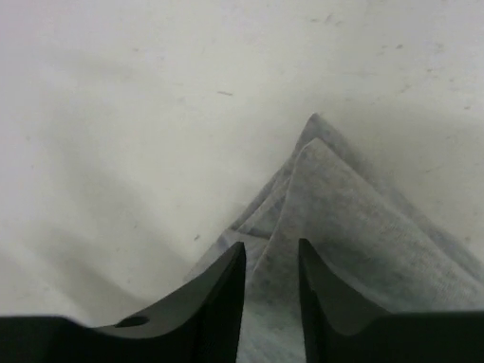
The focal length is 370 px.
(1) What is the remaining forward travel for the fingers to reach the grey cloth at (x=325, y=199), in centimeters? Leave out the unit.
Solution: 2.9
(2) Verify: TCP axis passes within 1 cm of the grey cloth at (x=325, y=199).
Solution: Nope.
